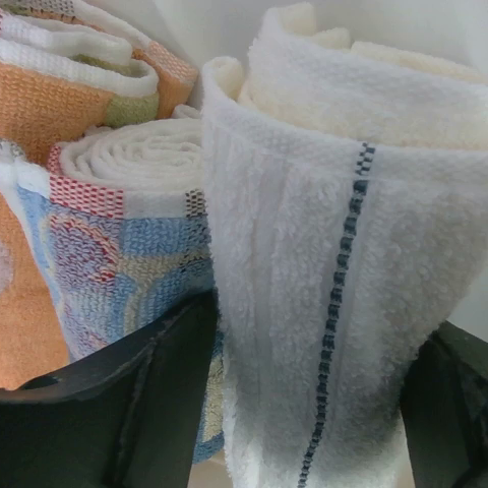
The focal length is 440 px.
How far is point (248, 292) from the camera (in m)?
0.096
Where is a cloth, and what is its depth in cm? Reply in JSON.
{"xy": [106, 207], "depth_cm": 9.4}
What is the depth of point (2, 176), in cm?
9.7
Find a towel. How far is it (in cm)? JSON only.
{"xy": [364, 212], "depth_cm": 7.8}
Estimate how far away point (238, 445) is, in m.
0.128
